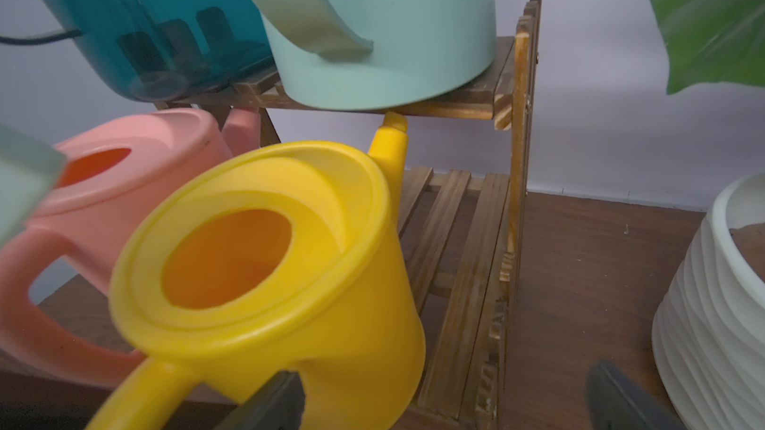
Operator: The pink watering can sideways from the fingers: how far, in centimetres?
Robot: Left by 16.1 cm.
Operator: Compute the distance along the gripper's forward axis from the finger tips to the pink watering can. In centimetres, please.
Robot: About 10.1 cm.
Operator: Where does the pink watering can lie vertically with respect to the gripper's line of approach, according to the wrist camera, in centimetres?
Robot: Up by 3.2 cm.
